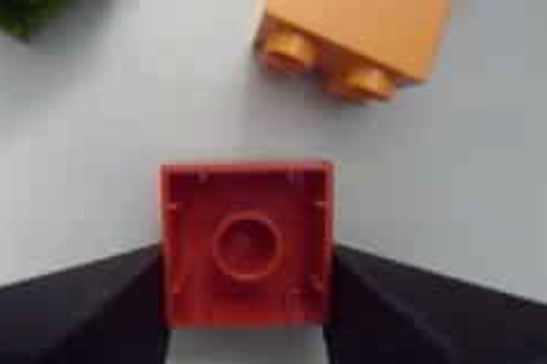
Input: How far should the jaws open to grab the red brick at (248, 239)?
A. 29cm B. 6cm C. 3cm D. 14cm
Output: C. 3cm
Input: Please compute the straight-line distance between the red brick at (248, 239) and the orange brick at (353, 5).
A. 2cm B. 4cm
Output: B. 4cm
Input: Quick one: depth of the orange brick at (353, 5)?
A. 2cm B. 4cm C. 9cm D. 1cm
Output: C. 9cm
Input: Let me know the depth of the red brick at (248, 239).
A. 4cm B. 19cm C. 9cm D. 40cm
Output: C. 9cm
